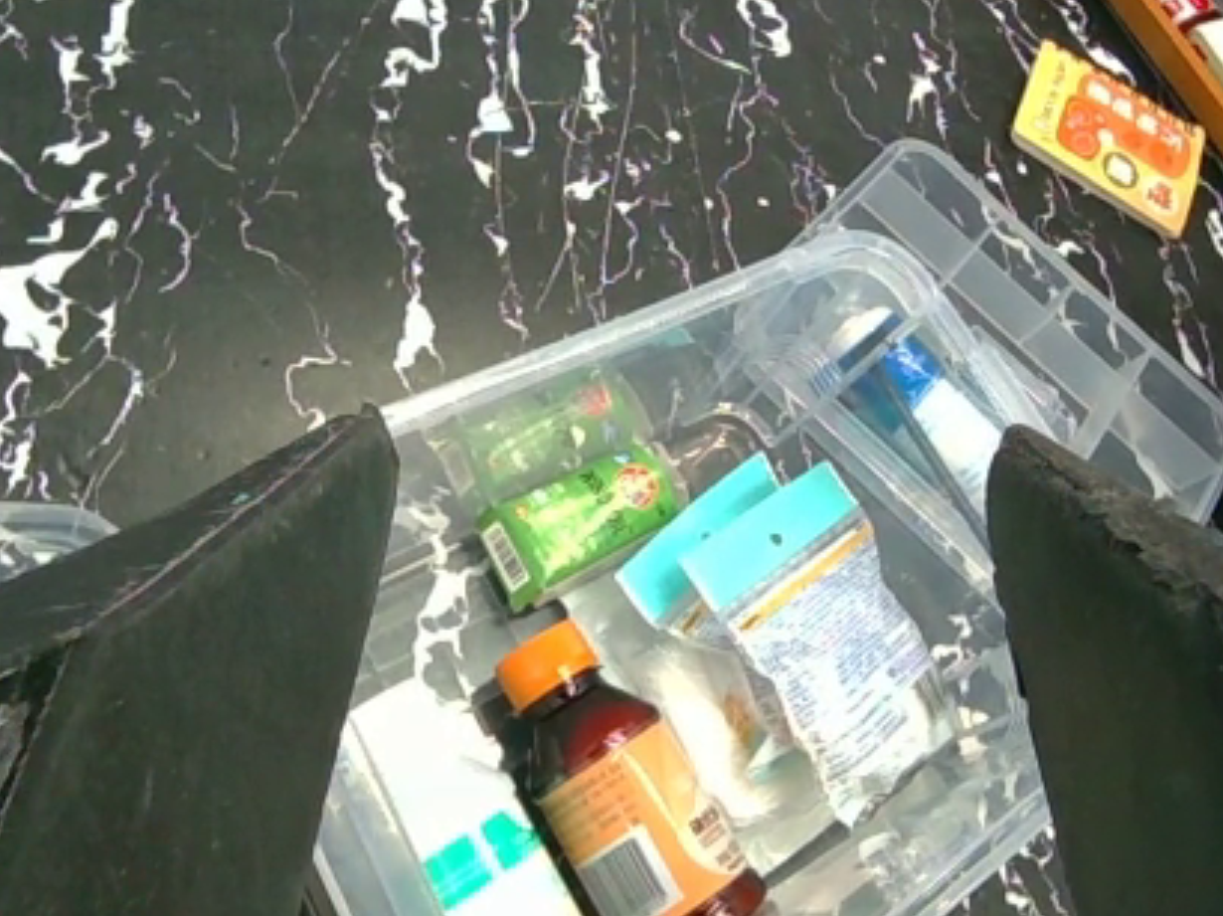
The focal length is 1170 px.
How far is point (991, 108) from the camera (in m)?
0.60
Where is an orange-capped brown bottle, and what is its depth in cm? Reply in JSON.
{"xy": [648, 845], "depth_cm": 32.2}
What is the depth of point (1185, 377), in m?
0.52
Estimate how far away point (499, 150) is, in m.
0.48
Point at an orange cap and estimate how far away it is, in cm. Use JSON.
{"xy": [556, 654], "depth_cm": 35.0}
